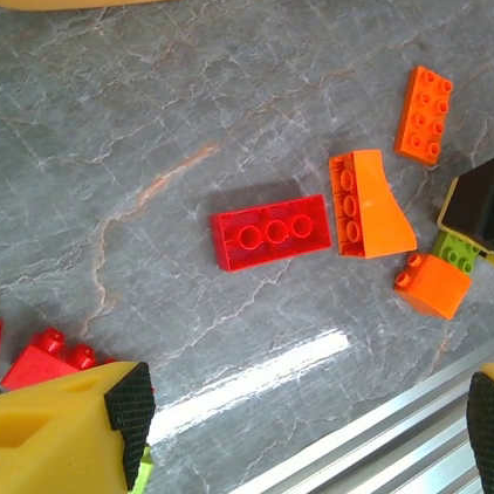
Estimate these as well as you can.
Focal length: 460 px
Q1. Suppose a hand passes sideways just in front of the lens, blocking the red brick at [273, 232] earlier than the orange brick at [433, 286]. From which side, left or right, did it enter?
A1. left

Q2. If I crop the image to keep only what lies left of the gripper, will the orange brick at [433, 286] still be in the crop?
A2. no

